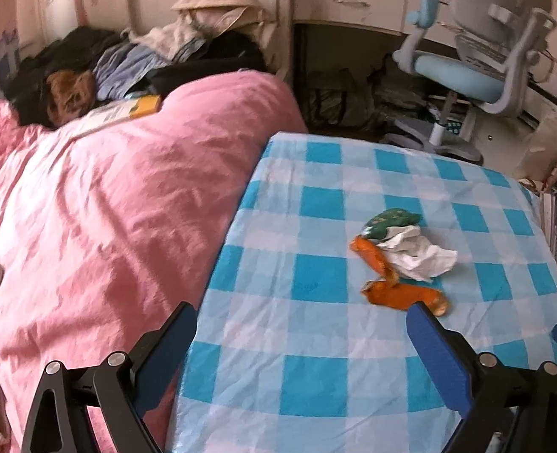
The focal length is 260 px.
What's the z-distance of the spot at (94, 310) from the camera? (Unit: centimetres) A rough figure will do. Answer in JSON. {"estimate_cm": 19}
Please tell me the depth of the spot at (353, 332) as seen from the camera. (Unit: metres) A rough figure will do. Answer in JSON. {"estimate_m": 0.22}
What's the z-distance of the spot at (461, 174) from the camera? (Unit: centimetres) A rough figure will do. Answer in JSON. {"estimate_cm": 37}
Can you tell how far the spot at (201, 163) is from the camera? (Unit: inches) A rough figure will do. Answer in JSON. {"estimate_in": 13}
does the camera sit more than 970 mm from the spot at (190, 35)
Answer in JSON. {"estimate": false}
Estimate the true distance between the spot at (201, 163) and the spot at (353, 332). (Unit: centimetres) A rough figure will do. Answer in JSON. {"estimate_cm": 28}
